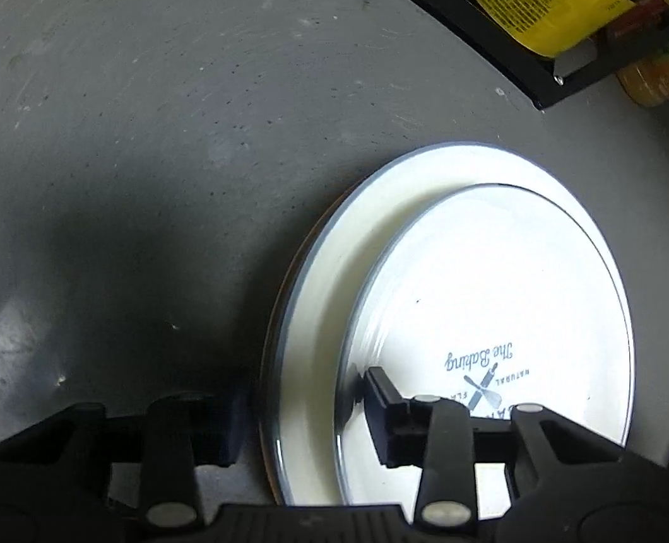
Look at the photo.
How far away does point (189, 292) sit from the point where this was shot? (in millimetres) 170 millimetres
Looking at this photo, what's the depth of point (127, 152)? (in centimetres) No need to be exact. 17 centimetres
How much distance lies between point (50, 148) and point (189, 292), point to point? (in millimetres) 80 millimetres
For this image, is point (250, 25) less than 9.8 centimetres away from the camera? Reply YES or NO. NO
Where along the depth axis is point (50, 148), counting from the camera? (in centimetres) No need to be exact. 15 centimetres
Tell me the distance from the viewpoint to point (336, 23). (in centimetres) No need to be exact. 22 centimetres
